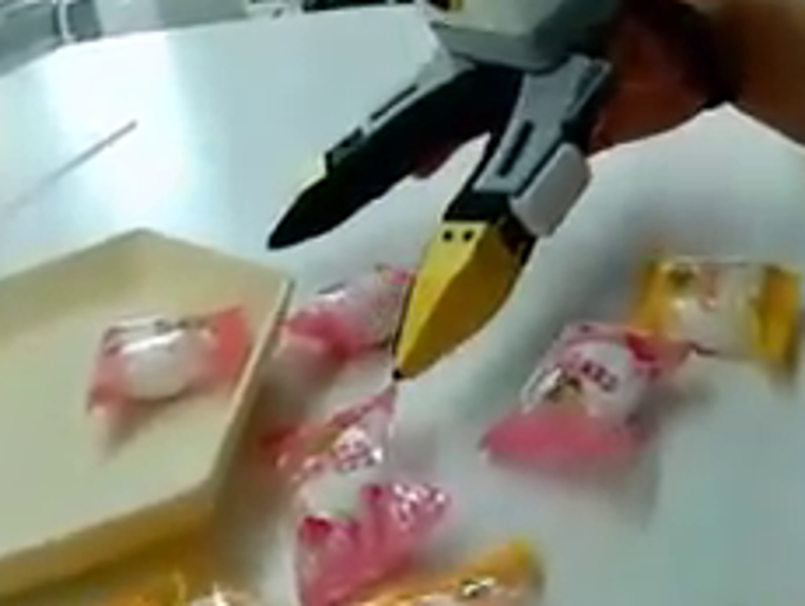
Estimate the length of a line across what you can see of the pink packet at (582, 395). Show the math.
Physical size ≈ 3.9 cm
Edges: (542, 365), (640, 438)
Size in the image = √((640 - 542)² + (438 - 365)²) = 122 px
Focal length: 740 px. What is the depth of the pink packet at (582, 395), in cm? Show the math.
Distance from the camera = focal length · physical size / size in the image = 740 · 3.9 / 122 = 23.7 cm
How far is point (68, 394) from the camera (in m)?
0.274
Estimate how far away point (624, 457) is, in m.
0.227
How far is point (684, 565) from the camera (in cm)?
18.8
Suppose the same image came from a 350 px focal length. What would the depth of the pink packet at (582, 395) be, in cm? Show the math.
Distance from the camera = focal length · physical size / size in the image = 350 · 3.9 / 122 = 11.2 cm
